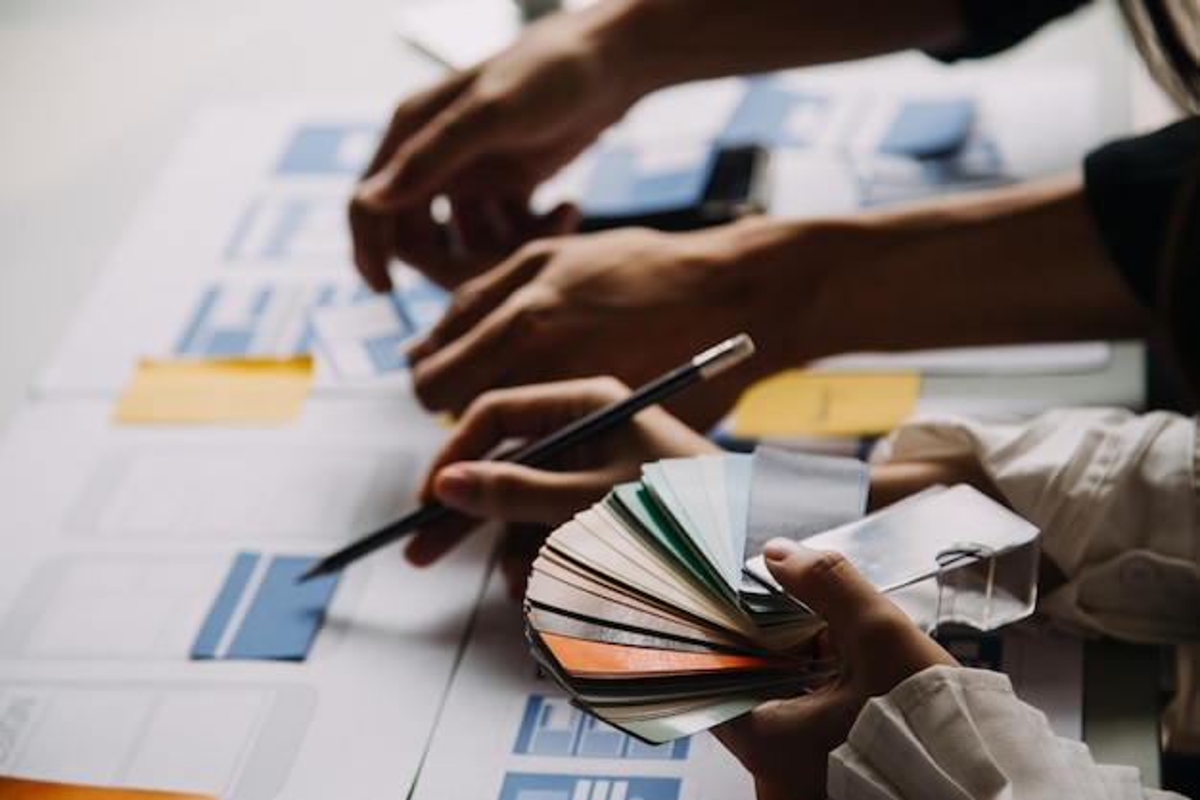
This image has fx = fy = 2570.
**Question:** What is the longest dimension of the yellow sticky note at 217,390? Use inches. Leave out the unit.
**Answer:** 3.2

**Question:** Can I get the width of the pencil at 556,442? Use inches. Leave out the unit.
**Answer:** 0.3

**Question:** How long would the pencil at 556,442 be if I held it up to a ruler? Use inches. Leave out the unit.
**Answer:** 7.4

